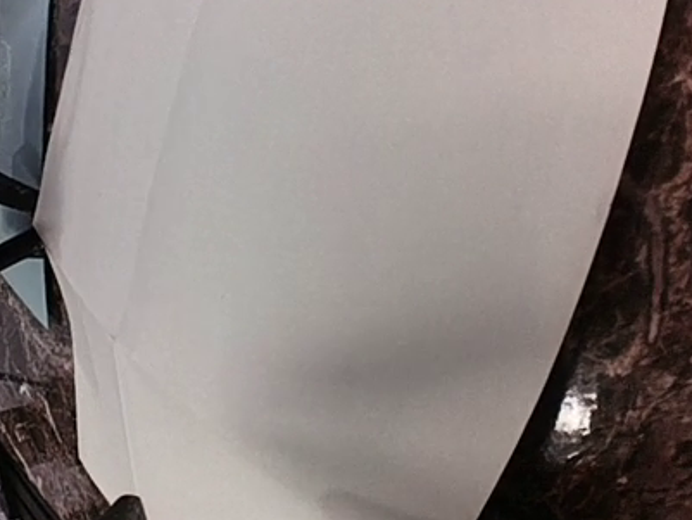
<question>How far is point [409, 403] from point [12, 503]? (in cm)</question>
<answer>Somewhere around 47.2 centimetres.</answer>
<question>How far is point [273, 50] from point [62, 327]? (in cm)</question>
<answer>Somewhere around 18.0 centimetres.</answer>
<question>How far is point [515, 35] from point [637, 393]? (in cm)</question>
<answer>Somewhere around 5.6 centimetres.</answer>
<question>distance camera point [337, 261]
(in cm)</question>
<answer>It's 11.4 centimetres away.</answer>
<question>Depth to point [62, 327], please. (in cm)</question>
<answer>I'd estimate 24.1 centimetres.</answer>
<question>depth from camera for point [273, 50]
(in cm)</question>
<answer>It's roughly 11.9 centimetres from the lens.</answer>
